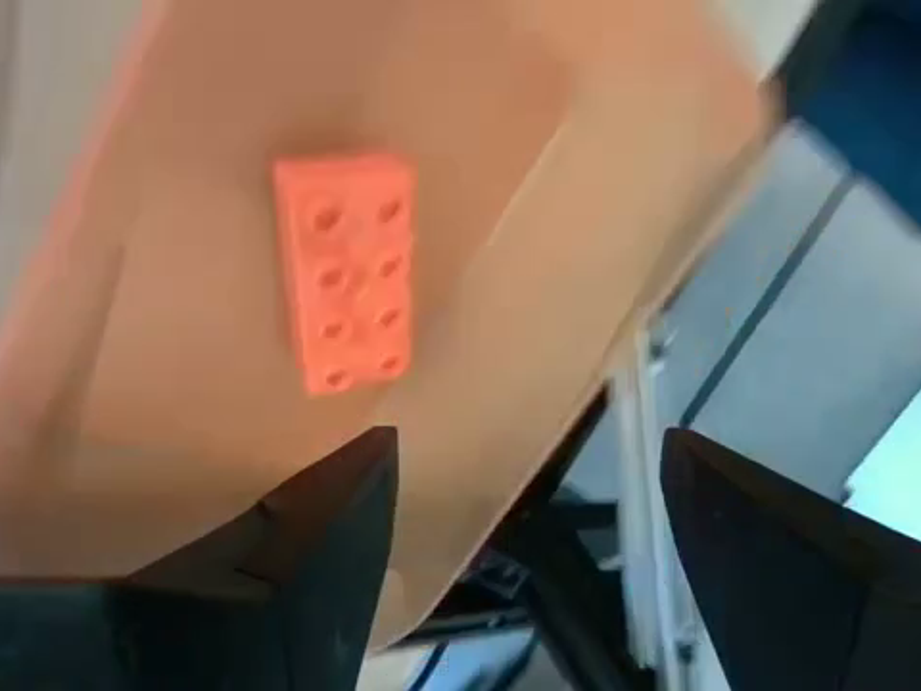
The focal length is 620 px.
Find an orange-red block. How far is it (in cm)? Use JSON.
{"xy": [344, 273], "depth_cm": 17.3}
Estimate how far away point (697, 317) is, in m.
1.79
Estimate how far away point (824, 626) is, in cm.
6.5
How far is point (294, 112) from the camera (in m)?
0.16
